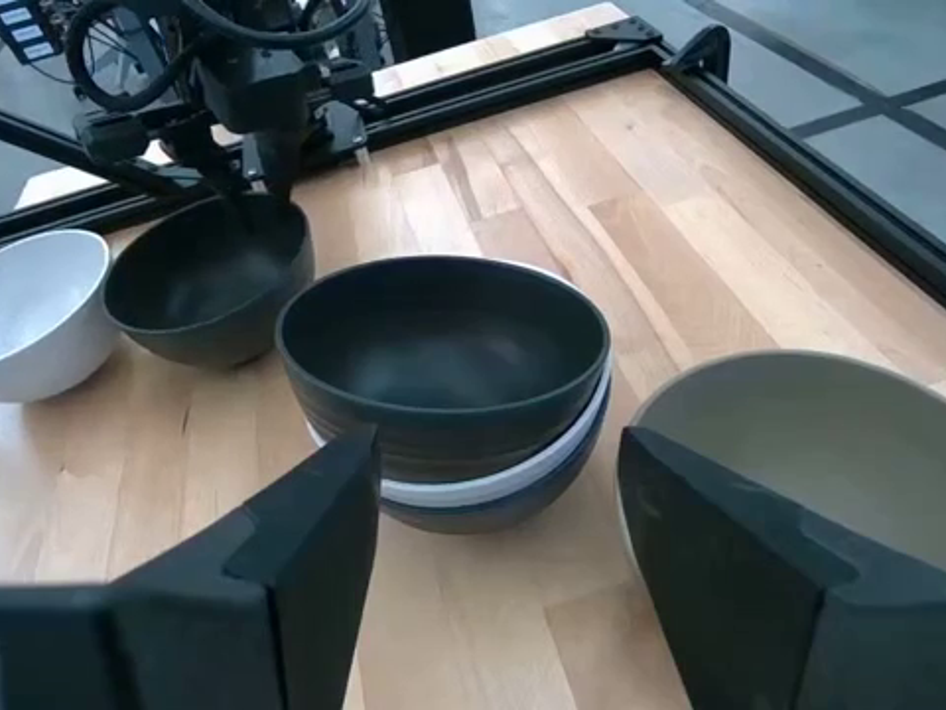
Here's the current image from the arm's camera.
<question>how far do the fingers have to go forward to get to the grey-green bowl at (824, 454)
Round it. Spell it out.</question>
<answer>Seventeen centimetres</answer>
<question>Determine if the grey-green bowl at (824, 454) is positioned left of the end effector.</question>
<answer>No</answer>
